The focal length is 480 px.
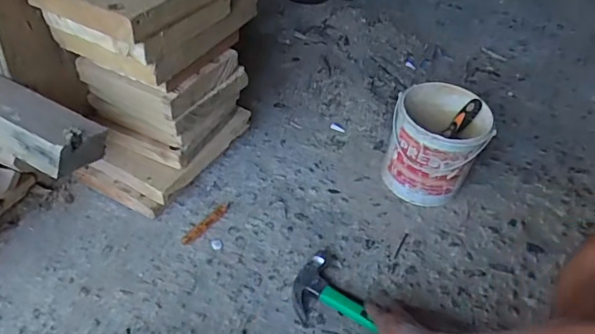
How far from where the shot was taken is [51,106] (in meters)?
0.70

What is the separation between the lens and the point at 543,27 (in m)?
1.74

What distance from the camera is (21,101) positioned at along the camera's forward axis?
68.1cm

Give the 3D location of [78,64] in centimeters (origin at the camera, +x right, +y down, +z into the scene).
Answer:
(-37.7, -17.7, 83.0)

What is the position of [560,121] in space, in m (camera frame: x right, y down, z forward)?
(0.702, -0.121, 1.285)

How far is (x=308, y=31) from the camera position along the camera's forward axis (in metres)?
1.38

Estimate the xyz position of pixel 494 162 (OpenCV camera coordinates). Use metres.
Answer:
(0.453, -0.011, 1.110)

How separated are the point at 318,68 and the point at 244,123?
12.71 inches

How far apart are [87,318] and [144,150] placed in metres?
0.30

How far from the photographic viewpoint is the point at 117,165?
88.0 centimetres

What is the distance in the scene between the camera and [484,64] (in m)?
1.48

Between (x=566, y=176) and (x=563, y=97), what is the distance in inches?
15.93

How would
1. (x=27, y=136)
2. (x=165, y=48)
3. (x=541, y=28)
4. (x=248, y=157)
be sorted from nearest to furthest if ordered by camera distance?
1. (x=27, y=136)
2. (x=165, y=48)
3. (x=248, y=157)
4. (x=541, y=28)

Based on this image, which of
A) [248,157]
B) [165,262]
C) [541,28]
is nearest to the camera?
[165,262]

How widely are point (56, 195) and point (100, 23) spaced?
411 mm

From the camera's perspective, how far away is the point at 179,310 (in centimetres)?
77.0

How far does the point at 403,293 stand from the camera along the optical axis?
82.8cm

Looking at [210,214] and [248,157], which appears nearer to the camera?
[210,214]

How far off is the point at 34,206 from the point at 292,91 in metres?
0.64

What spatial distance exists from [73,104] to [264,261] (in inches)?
18.33

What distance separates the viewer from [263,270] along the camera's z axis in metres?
0.83

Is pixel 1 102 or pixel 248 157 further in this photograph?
pixel 248 157

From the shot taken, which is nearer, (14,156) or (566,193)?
(14,156)
